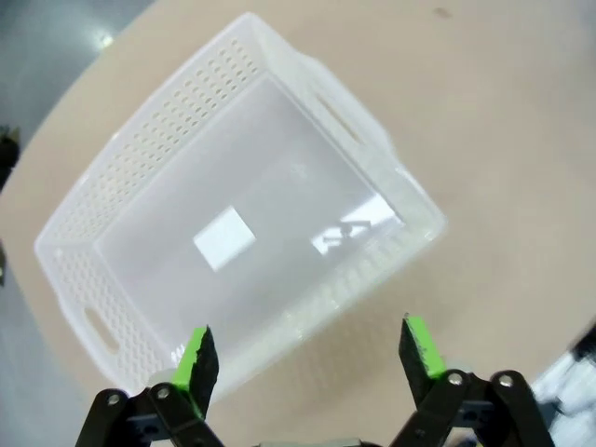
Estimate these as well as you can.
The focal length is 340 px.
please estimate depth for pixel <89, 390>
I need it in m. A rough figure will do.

approximately 0.30 metres

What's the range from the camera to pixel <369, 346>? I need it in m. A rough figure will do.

approximately 0.29 metres

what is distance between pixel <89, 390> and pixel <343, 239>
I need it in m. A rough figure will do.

approximately 0.32 metres

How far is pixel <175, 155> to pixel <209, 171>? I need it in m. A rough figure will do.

approximately 0.04 metres

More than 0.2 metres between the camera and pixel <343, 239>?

yes

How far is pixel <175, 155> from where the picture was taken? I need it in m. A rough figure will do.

approximately 0.29 metres

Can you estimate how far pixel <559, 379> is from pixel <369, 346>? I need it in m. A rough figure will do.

approximately 0.25 metres

